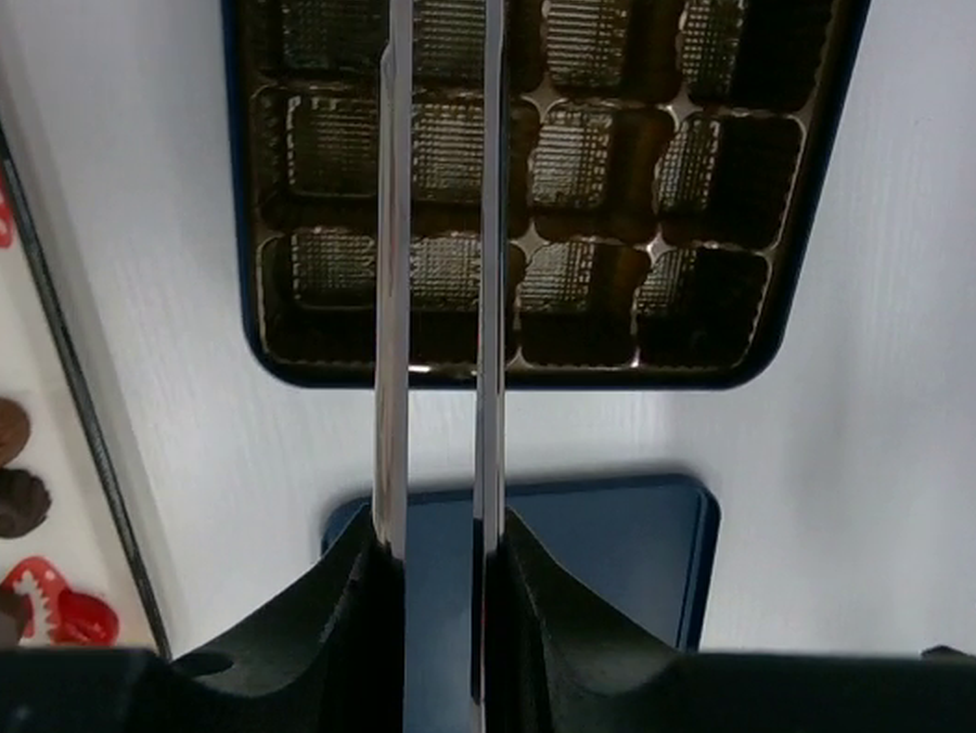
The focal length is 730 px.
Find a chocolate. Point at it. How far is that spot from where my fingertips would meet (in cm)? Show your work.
Where the fingertips would meet: at (436, 524), depth ≈ 14.9 cm
Chocolate: at (12, 496), depth ≈ 29.3 cm
Ahead = object depth − fingertip depth = 29.3 − 14.9 = 14.4 cm
Right of the fingertips ≈ -17.5 cm
Down from the fingertips ≈ 0.7 cm
Straight-line distance = √(ahead² + right² + down²) = √(14.4² + (-17.5)² + 0.7²) = 22.7 cm
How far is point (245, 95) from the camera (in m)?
0.203
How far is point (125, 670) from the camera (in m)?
0.034
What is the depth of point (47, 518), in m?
0.310
